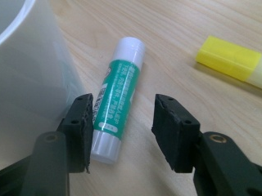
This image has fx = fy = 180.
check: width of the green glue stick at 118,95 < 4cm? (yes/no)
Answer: Yes.
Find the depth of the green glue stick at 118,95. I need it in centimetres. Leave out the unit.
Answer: 12.1
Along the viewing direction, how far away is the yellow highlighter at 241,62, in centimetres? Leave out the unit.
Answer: 13.1
